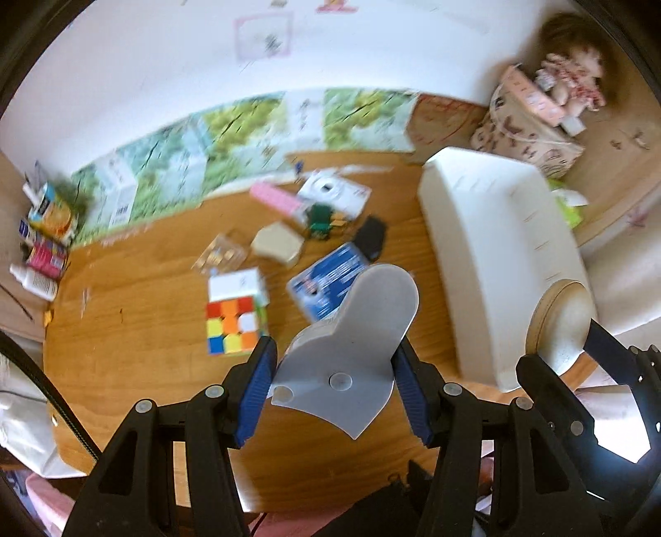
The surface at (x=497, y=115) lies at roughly 31.4 centimeters from the camera.
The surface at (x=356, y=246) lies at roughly 30.4 centimeters from the camera.
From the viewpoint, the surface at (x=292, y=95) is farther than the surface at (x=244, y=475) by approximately 8.5 centimeters.
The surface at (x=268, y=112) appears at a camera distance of 33.1 centimeters.
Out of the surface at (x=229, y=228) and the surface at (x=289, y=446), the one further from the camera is the surface at (x=229, y=228).
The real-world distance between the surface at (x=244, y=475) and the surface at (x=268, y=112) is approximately 50.9 centimeters.
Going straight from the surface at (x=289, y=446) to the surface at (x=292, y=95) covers 47.4 centimeters.
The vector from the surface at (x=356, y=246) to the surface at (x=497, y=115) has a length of 37.0 centimeters.
